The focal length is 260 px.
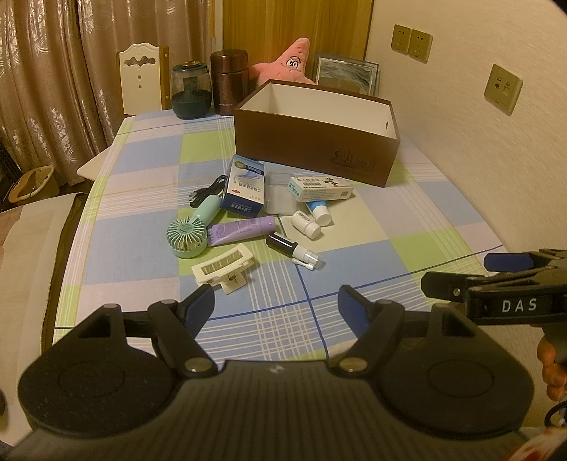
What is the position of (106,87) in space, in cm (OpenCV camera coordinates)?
(-106.7, -86.3, 124.0)

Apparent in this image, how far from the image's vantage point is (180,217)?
449mm

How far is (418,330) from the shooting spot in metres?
0.081

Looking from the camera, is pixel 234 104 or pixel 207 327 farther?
pixel 234 104

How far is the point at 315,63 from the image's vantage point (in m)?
0.759

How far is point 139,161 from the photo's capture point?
1.851 feet

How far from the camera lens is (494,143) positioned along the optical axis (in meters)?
0.415

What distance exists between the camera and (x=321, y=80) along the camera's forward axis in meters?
0.786

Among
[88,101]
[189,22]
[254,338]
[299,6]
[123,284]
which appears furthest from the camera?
[88,101]

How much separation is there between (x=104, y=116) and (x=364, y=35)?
1.584m

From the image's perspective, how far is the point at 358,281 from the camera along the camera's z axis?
0.377 meters

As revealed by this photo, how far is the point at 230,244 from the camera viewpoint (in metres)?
0.416

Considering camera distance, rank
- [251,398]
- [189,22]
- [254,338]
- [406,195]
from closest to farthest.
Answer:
[251,398] → [254,338] → [406,195] → [189,22]

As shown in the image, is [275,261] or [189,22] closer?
[275,261]

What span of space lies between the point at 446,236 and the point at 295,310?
1.113 ft

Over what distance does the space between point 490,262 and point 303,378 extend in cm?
25.2

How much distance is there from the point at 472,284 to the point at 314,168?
459 mm

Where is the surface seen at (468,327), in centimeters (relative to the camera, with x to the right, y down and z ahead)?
(6.4, 3.4, 6.6)

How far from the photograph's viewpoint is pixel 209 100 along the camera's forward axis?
72.0cm

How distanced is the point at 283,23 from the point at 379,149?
21.40 inches

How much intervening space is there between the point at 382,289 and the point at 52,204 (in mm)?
1193

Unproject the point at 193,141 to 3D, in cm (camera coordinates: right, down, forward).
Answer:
(-21.2, -21.3, 63.1)

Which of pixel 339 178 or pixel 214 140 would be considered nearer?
pixel 339 178
